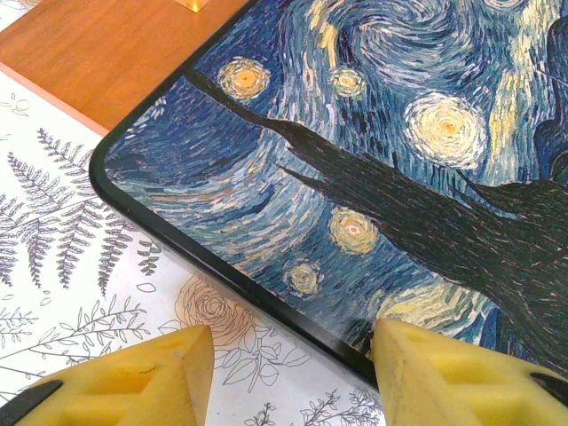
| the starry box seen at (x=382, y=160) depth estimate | 0.12m |
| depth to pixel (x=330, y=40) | 0.13m |
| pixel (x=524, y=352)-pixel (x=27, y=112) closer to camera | pixel (x=524, y=352) |
